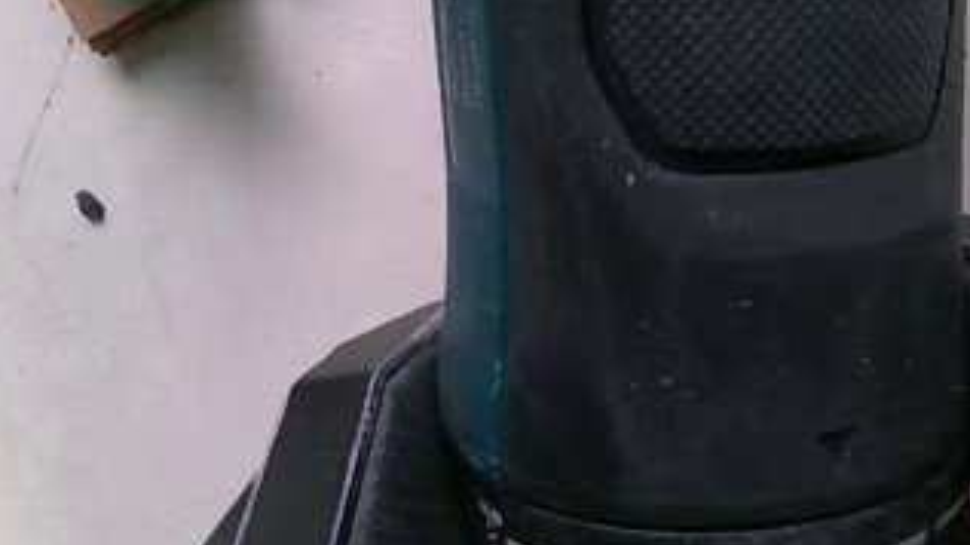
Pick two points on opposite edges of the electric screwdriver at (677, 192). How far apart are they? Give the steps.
True span: about 3.4 cm
Opposite edges: (448, 192), (959, 192)
Span in the image = 959 - 448 = 511 px
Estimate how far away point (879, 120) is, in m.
0.074
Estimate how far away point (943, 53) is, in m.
0.078
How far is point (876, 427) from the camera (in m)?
0.077
